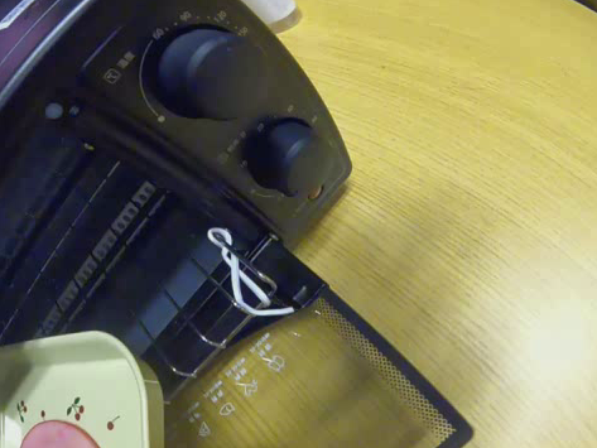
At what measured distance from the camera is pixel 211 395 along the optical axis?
0.24m

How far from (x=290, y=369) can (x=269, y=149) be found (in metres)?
0.14

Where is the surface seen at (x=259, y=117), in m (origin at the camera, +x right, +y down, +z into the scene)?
(-0.012, -0.049, 0.161)

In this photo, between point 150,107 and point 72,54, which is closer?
point 72,54

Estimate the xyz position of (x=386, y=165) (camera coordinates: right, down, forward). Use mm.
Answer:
(58, -44, 262)

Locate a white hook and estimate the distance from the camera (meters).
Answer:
(244,285), 0.192 meters

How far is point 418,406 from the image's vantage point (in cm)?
19.6

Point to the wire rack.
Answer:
[200, 307]

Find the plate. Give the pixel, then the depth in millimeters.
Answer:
(68, 442), 133 millimeters

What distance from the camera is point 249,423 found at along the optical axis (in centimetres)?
22.2

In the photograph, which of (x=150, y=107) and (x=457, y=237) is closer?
(x=150, y=107)

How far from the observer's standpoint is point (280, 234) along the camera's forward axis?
0.697 feet

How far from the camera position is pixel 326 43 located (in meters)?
0.32

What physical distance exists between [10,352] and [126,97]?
5.98 inches

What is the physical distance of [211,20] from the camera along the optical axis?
122 mm

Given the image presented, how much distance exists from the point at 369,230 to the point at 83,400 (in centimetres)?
18.9

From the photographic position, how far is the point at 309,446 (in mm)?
205

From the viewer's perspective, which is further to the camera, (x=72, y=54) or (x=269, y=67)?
(x=269, y=67)

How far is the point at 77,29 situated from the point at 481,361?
23.2 cm

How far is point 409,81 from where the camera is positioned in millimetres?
279
